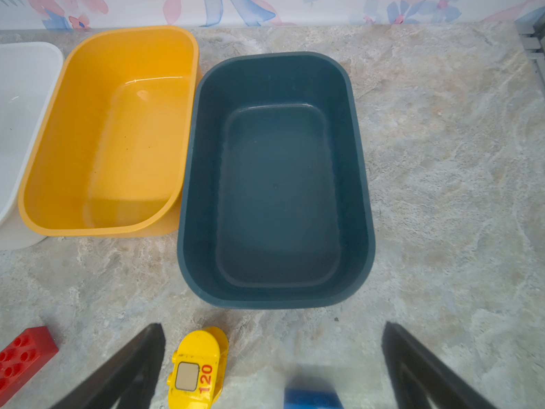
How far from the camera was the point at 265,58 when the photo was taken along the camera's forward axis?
0.258m

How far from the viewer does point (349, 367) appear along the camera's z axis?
216 millimetres

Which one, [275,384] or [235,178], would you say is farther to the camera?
[235,178]

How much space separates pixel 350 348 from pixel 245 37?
41.6cm

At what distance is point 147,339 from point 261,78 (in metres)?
0.273

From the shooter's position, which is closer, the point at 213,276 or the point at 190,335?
the point at 190,335

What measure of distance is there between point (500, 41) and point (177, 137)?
46.4cm

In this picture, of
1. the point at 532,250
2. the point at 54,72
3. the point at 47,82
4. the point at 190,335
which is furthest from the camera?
the point at 47,82

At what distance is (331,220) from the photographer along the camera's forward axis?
10.06 inches

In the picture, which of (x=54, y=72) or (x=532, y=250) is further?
(x=54, y=72)

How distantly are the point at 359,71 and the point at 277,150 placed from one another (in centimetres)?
16.6

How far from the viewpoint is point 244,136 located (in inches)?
11.81

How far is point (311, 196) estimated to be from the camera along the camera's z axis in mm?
266

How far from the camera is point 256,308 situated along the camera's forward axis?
0.577ft

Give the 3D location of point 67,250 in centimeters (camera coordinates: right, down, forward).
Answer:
(-24.0, 5.0, 27.2)

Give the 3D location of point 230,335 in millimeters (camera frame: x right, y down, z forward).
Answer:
(-42, 122, 232)

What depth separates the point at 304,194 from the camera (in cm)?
26.8

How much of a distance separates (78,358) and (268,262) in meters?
0.211

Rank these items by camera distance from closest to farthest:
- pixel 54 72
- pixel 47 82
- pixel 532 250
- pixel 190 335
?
1. pixel 190 335
2. pixel 532 250
3. pixel 54 72
4. pixel 47 82

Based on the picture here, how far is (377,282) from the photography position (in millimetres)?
237

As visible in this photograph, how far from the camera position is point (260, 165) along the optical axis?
0.285 m

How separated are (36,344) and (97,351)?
0.176ft

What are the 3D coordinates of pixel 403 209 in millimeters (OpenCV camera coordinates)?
(147, 5, 259)
